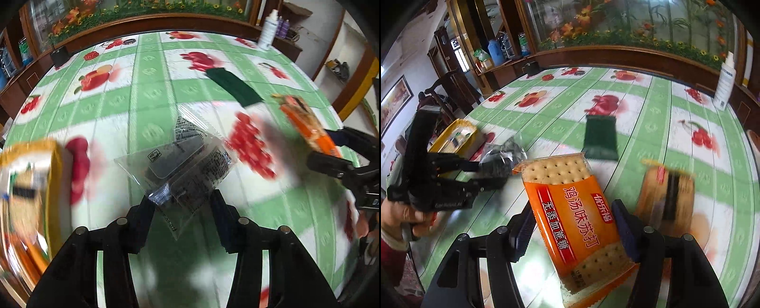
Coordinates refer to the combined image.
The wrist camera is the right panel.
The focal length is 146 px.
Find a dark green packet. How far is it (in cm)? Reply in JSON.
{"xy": [601, 137], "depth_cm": 22.0}
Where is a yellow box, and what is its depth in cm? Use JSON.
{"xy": [463, 124], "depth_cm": 31.8}
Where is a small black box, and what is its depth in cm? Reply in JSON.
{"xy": [531, 69], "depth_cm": 48.7}
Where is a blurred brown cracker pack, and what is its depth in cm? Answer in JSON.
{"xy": [668, 196], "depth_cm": 12.9}
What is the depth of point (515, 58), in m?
1.164
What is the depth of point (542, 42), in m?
1.024
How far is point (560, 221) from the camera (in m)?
0.086
